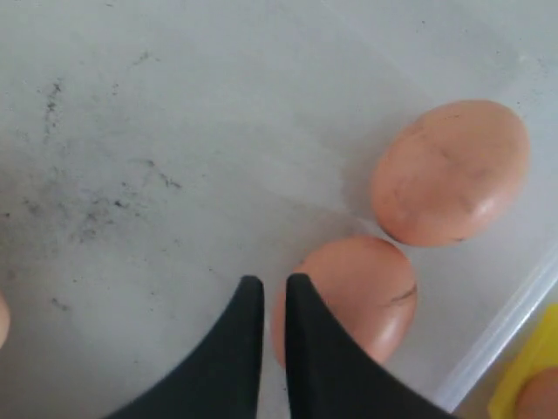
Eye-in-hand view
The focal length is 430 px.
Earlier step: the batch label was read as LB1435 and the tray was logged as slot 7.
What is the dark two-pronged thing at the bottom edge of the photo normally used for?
It is a gripper, used for grasping and picking up objects.

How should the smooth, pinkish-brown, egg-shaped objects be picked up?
Gently, with a light grip.

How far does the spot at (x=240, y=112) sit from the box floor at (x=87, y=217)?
7.2 cm.

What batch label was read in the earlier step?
The batch label was read as LB1435.

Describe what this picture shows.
Smooth, pinkish-brown, egg-shaped objects lie on a scuffed pale grey surface, with dark gripper fingers at the bottom and a bit of yellow at the lower right.

